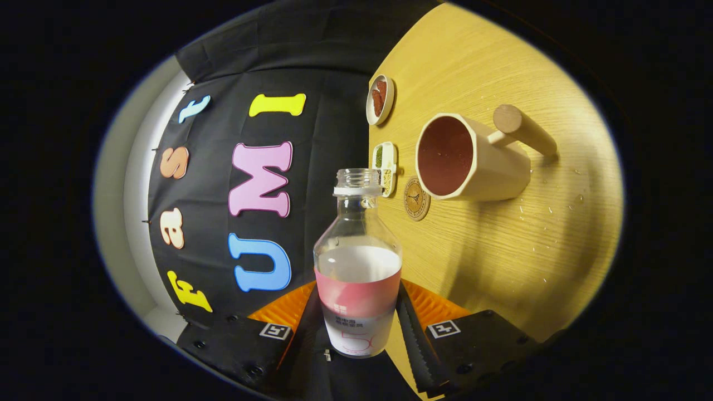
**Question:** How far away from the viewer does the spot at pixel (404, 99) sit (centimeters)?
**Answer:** 40.7 centimeters

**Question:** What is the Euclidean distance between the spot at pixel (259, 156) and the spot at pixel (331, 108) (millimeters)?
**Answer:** 409 millimeters

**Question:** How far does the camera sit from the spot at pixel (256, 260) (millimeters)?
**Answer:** 641 millimeters

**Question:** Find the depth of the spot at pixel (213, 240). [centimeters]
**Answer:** 59.6 centimeters

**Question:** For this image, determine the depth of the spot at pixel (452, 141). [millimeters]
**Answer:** 175 millimeters

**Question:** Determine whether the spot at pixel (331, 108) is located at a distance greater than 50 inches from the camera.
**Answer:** no

